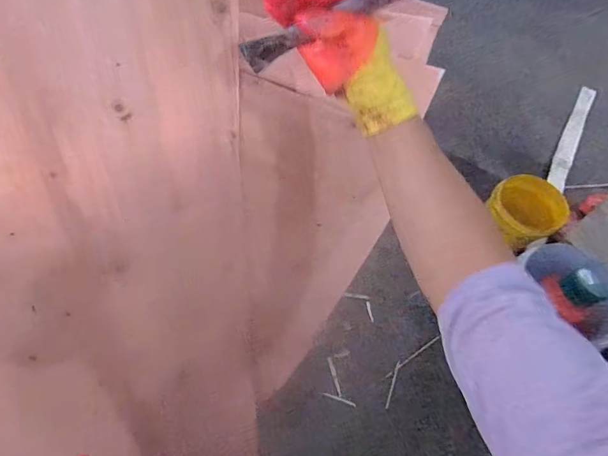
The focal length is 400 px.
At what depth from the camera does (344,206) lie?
26.72 inches

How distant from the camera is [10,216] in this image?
1.716 feet

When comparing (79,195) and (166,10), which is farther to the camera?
(79,195)

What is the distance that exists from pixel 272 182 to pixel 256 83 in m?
0.156

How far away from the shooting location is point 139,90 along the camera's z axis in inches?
18.25

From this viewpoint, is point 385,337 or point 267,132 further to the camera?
point 385,337

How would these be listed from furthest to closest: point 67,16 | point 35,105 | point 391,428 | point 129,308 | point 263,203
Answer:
point 391,428, point 129,308, point 263,203, point 35,105, point 67,16

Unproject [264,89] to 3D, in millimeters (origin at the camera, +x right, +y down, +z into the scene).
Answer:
(-55, -189, 517)

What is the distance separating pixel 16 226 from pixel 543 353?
628mm

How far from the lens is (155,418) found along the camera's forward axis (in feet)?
3.077

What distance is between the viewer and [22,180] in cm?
49.5

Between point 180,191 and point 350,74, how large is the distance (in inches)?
12.35

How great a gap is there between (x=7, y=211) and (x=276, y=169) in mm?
389

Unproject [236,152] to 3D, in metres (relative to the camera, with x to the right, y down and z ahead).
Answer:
(-0.099, -0.110, 0.554)

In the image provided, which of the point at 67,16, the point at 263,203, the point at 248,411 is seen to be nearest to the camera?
the point at 67,16

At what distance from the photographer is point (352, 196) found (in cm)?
66.7

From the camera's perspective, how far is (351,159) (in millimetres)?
610

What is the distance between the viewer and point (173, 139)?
51.6 cm

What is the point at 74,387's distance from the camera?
80.8 cm

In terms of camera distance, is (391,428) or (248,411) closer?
(248,411)

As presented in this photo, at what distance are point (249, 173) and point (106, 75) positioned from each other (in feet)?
0.772

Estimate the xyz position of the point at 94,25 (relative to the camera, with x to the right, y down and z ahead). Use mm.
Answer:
(-238, -232, 406)

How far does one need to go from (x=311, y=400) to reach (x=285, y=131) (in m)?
1.120
